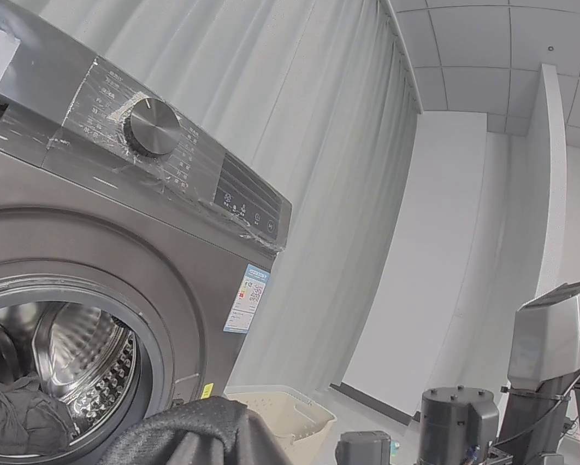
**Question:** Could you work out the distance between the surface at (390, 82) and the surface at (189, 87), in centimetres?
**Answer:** 187.1 cm

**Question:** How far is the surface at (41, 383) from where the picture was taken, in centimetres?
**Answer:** 38.4 cm

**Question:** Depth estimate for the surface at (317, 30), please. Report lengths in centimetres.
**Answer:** 125.9 cm

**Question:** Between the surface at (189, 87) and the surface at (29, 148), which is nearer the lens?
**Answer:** the surface at (29, 148)

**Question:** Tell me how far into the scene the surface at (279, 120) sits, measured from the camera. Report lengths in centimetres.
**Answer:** 112.0 cm

